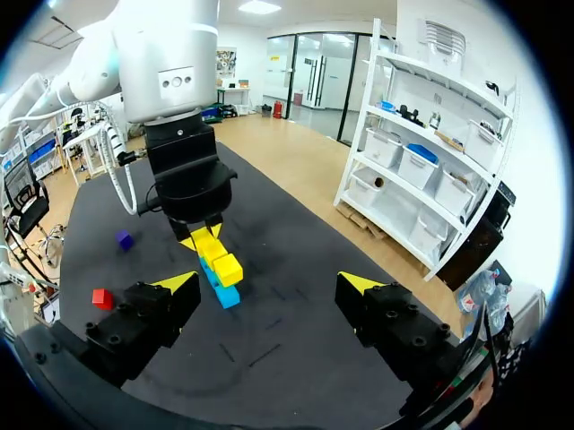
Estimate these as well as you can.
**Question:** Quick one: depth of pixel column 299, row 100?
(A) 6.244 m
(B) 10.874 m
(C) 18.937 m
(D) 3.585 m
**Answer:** D

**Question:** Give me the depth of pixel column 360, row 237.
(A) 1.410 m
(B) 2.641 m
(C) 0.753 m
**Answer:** A

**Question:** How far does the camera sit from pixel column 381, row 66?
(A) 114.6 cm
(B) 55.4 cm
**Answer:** A

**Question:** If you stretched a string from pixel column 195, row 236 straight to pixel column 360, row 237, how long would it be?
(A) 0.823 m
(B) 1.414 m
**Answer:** B

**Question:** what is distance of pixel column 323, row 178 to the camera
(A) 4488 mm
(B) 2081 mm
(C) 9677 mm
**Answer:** B

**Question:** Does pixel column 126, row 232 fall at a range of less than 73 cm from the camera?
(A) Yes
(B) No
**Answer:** A

